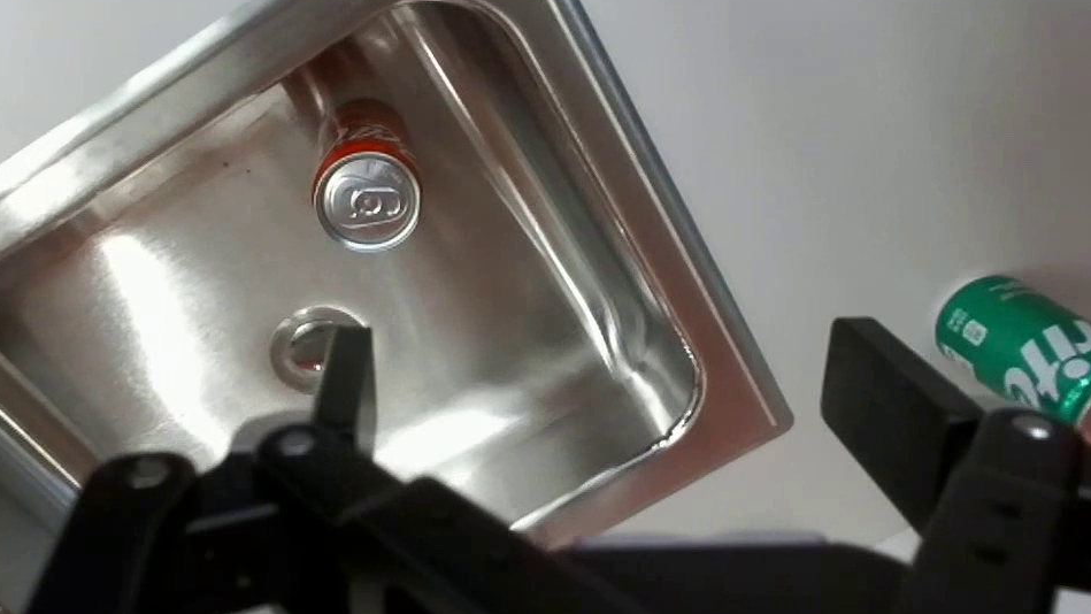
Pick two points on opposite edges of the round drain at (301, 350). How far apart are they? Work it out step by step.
Real size ≈ 6.3 cm
Endpoints: (281, 380), (332, 307)
Size in pixels = √((332 - 281)² + (380 - 307)²) = 89 px
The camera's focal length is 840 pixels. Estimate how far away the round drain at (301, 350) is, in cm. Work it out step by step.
Distance from the camera = focal length · real size / size in pixels = 840 · 6.3 / 89 = 59.5 cm
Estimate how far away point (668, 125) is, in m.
0.418
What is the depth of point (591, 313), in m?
0.554
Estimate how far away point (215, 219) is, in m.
0.519
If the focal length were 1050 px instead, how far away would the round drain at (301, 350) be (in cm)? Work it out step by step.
Distance from the camera = focal length · real size / size in pixels = 1050 · 6.3 / 89 = 74.3 cm
